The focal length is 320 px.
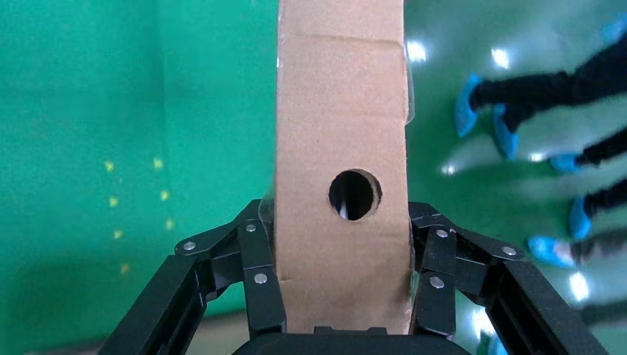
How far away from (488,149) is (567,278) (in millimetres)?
349

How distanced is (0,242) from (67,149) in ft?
0.500

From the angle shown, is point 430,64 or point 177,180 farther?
point 430,64

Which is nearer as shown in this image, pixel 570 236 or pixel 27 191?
pixel 27 191

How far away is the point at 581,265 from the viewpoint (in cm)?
76.1

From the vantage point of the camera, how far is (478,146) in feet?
2.476

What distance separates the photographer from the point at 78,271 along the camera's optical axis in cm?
46.1

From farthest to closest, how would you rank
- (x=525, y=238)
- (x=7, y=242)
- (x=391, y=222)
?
(x=525, y=238)
(x=7, y=242)
(x=391, y=222)

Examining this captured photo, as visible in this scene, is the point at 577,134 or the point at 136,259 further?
the point at 577,134

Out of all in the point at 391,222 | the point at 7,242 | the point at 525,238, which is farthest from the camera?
the point at 525,238

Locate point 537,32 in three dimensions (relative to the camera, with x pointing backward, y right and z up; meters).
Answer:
(-0.895, 0.623, 0.415)

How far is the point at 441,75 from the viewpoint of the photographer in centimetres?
77.0

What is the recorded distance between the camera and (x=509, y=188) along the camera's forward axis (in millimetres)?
752

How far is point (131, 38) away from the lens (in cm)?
57.9

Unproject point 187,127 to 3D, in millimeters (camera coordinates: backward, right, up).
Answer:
(-568, -227, 95)

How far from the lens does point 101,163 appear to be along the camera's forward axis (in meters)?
0.507

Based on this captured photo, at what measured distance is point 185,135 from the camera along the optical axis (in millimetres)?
563

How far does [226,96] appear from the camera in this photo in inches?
23.99

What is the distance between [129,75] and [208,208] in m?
0.275

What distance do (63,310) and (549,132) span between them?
3.525ft

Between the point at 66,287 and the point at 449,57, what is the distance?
2.915 ft

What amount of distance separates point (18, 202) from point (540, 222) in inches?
39.61

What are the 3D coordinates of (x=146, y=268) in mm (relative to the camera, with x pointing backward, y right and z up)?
(-487, -258, -132)
